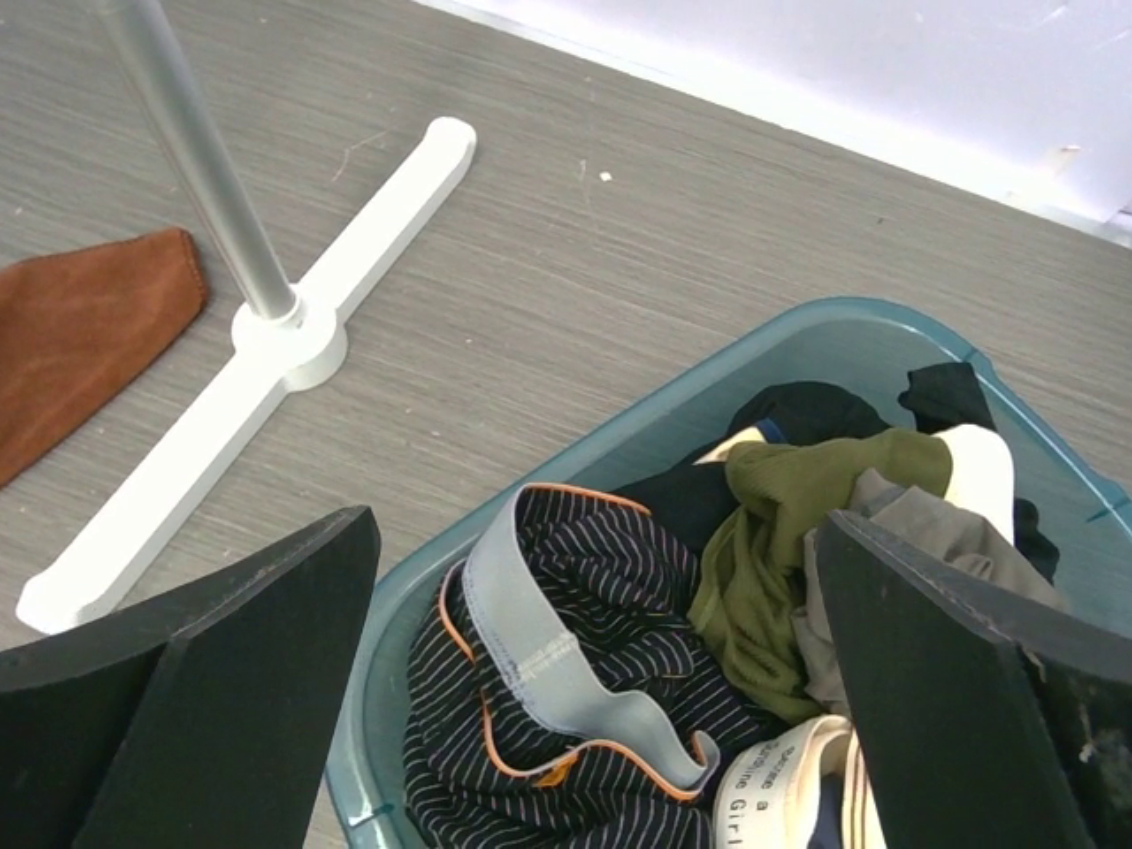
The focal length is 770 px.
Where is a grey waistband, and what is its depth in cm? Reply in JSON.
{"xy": [575, 708], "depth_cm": 27.9}
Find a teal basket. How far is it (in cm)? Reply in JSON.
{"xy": [851, 344], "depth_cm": 40.8}
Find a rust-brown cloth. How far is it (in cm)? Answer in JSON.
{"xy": [4, 352], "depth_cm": 40.8}
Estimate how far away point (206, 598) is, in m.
0.096
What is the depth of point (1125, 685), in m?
0.064
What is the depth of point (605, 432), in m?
0.354
